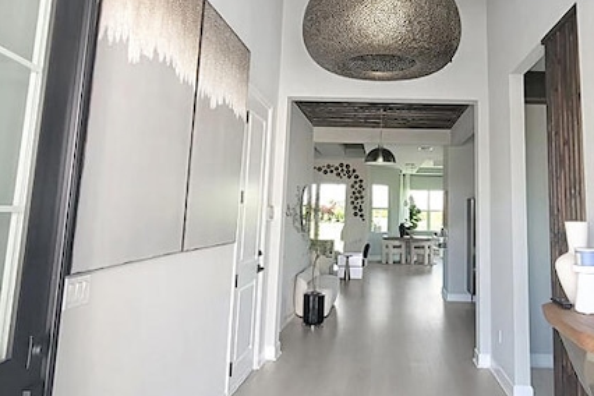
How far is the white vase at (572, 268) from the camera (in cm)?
232.0
